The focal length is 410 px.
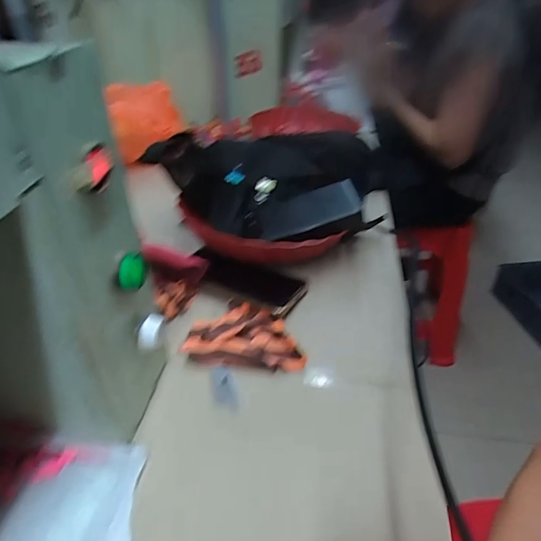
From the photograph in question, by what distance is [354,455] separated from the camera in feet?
1.22

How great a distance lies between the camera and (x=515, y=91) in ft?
3.21

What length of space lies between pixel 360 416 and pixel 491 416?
1.06m

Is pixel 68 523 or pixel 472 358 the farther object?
pixel 472 358

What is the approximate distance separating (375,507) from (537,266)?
61.79 inches

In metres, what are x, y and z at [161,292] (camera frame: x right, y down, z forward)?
(-0.124, 0.025, 0.471)

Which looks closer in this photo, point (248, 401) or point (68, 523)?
point (68, 523)

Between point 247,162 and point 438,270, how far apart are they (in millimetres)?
786

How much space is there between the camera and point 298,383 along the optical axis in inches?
15.64

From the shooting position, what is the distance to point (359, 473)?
0.36 meters

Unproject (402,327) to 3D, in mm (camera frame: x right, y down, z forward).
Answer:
(174, 76, 544)

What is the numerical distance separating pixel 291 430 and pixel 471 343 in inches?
42.86

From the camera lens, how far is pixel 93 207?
25.6 centimetres

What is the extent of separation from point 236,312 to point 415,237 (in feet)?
2.58

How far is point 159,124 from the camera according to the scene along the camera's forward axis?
2.845 ft

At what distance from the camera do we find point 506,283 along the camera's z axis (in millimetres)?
1583

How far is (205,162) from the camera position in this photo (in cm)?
57.7

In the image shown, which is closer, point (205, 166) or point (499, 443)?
point (205, 166)

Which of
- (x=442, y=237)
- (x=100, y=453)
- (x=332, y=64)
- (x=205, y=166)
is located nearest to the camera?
(x=100, y=453)

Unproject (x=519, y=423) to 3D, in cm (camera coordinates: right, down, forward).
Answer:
(72.5, 44.3, 120.2)

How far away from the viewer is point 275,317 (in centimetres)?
45.3

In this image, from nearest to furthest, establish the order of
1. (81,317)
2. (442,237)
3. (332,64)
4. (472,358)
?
(81,317), (442,237), (472,358), (332,64)

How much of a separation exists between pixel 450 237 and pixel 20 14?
46.09 inches
